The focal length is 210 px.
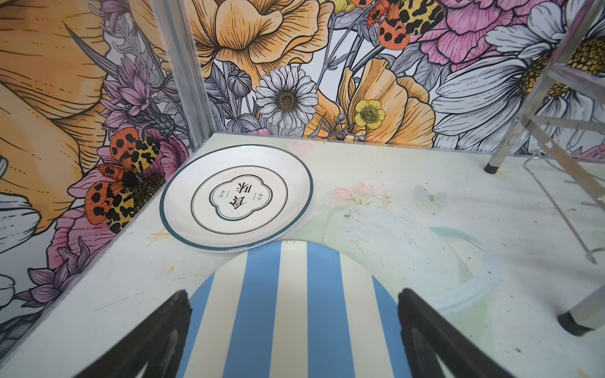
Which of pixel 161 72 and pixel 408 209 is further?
pixel 161 72

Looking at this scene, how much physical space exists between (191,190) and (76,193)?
11.6 centimetres

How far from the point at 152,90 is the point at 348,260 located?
36.5cm

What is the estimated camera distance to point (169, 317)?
0.075m

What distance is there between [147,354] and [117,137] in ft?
1.005

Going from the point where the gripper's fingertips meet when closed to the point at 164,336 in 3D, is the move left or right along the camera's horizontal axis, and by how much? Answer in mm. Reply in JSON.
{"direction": "left", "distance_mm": 45}

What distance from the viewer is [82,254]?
245mm

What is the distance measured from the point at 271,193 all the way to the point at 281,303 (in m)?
0.140

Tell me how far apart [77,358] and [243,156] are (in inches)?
10.44

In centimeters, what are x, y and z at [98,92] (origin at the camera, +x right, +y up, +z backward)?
(-23.6, 10.1, -25.2)

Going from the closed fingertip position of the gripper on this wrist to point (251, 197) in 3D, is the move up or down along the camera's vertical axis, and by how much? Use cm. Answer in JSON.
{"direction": "up", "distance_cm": 3.2}

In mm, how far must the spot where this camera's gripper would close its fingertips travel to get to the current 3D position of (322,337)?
108

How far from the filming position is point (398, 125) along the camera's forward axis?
419 mm

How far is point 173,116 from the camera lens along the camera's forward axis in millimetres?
379

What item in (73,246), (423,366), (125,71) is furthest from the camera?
(125,71)

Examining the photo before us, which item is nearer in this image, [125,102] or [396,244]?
[396,244]

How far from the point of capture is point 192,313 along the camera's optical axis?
0.184 m

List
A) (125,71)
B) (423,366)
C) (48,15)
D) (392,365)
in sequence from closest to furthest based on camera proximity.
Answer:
(423,366), (392,365), (48,15), (125,71)

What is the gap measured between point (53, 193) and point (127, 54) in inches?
7.37

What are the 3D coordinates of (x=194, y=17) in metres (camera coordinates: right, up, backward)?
(-0.174, 0.265, -0.363)

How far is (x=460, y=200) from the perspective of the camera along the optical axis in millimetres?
299

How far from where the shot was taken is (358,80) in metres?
0.384

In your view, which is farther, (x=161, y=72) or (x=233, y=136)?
(x=233, y=136)

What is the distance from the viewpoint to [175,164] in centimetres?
39.6

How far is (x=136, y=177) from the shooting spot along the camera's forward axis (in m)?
0.314

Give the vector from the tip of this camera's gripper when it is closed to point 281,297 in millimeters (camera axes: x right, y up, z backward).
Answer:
(-14, -49, -101)

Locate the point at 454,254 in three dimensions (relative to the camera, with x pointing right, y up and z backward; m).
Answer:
(0.176, -0.074, -0.236)
